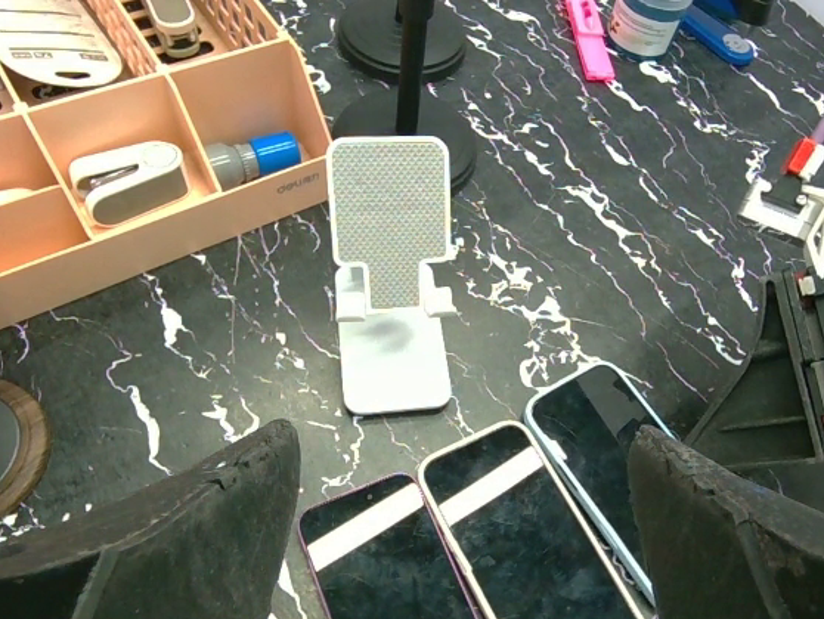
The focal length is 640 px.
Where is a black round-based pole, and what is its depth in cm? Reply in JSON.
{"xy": [372, 40], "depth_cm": 53.4}
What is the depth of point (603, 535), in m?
0.370
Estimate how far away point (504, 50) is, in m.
0.578
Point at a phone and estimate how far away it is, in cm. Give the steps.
Position in the image: (555, 604)
Opposite edges: (474, 594), (591, 531)
Apparent size = sqrt((591 - 474)^2 + (594 - 531)^2) = 133 px
Real size ≈ 7.6 cm
Distance from the camera = focal length * real size / apparent size = 640 * 7.6 / 133 = 36.6 cm
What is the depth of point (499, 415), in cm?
40.6
